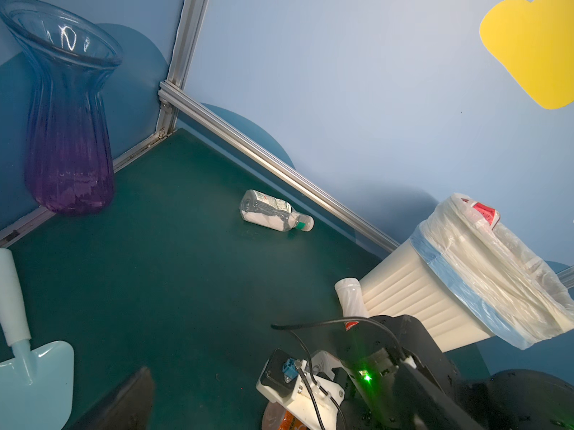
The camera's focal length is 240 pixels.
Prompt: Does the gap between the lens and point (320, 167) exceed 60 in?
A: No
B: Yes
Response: A

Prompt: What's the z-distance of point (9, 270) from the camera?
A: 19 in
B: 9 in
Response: B

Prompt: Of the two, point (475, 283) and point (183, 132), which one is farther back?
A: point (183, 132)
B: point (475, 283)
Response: A

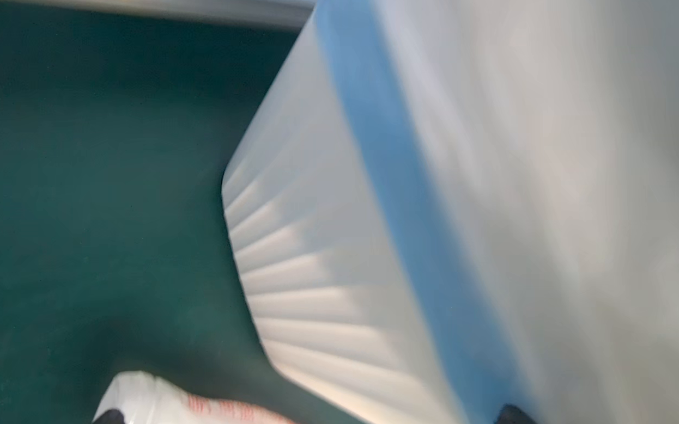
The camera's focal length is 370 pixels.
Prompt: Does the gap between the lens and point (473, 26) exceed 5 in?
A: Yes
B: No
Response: B

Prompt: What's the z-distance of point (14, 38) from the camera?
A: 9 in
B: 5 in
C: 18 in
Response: A

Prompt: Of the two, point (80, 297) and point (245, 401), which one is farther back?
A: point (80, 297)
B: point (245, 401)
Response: B

